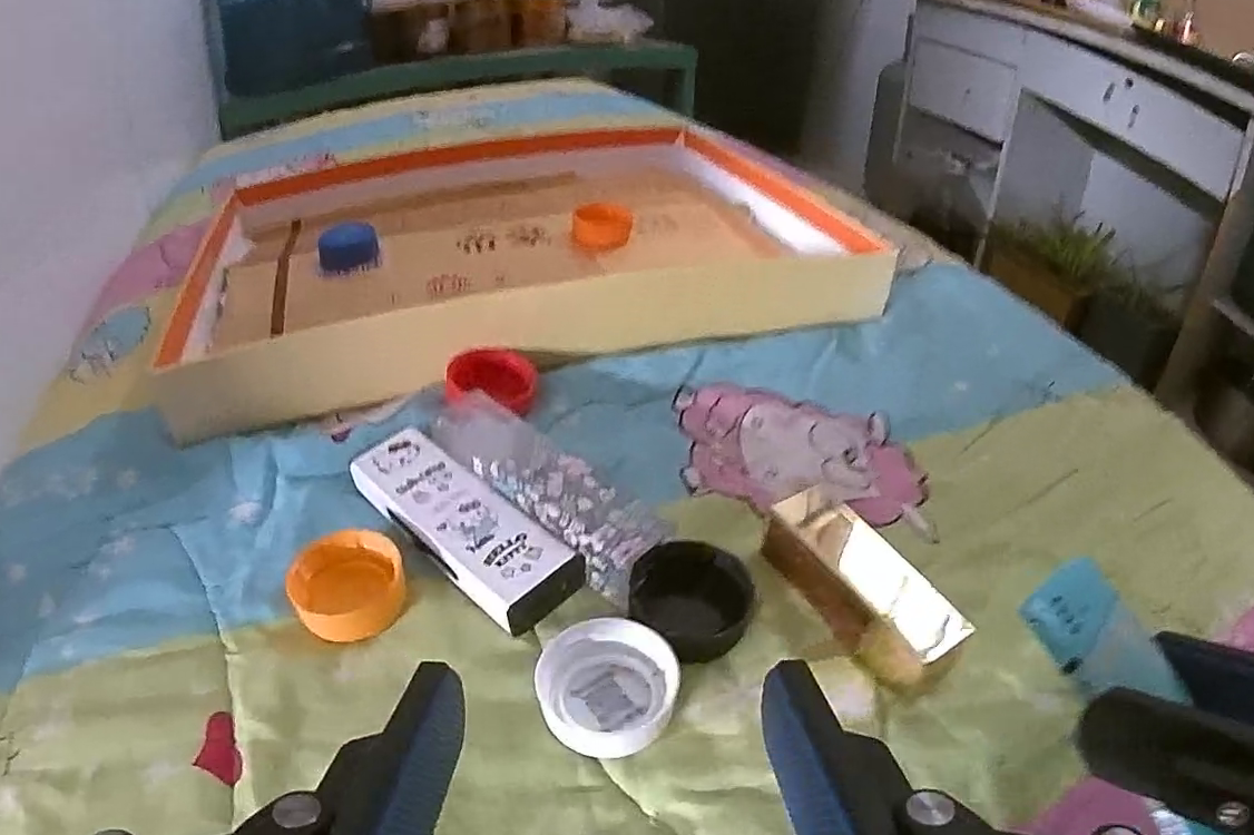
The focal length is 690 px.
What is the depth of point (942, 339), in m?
0.277
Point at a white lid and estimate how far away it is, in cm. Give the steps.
Position in the image: (608, 677)
Endpoints: (536, 688), (677, 688)
Span in pixels = 677 − 536 = 141 px
Actual span ≈ 3.0 cm
Depth = focal length × actual span / span in pixels = 690 × 3.0 / 141 = 14.7 cm
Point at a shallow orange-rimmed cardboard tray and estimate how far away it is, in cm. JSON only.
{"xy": [459, 275], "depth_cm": 29.4}
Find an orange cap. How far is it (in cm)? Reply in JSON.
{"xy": [348, 582], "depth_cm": 16.5}
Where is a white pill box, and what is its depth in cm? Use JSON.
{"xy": [490, 547], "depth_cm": 16.9}
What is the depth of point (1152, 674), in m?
0.106
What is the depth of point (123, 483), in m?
0.195
